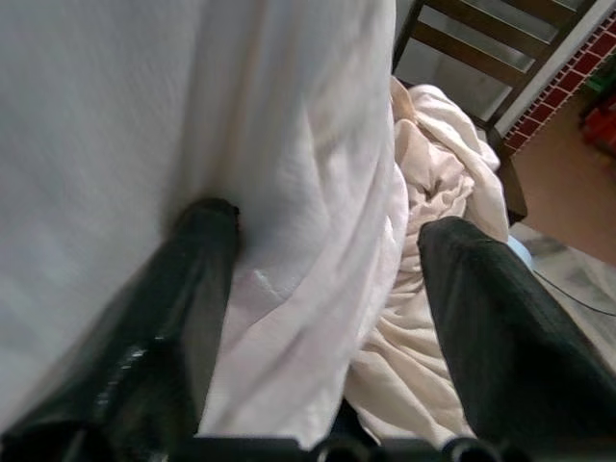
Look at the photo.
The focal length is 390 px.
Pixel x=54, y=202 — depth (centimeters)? 8.0cm.
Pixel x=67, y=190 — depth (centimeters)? 7.9cm.
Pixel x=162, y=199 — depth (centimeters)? 9.1cm.
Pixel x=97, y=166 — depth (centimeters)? 8.0cm.
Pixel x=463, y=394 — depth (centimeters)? 8.1cm.
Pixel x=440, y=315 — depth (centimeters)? 9.0cm.
